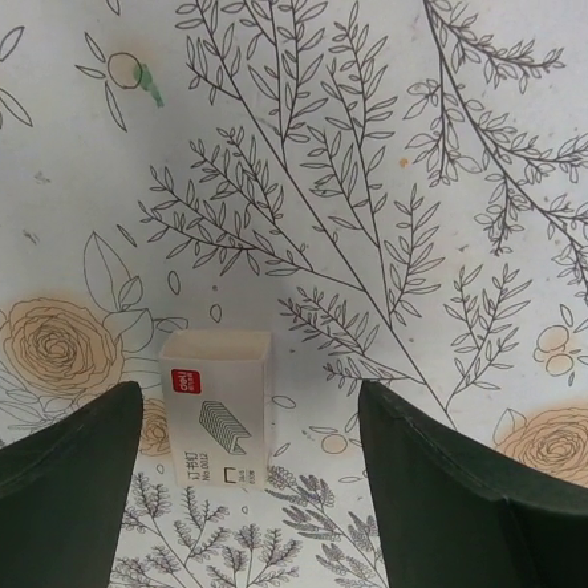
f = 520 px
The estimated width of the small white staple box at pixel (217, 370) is 3.2 cm.
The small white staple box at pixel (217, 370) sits 14.9 cm from the camera.
